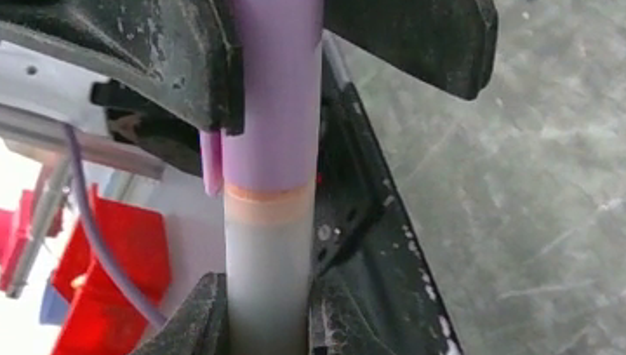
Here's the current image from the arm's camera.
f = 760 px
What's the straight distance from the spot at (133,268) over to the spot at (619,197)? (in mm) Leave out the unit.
497
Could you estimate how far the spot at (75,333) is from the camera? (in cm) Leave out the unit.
70.7
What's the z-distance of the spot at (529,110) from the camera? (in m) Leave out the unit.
0.352
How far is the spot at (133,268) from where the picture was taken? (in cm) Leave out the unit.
69.3
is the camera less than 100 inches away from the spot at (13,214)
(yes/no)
Yes.
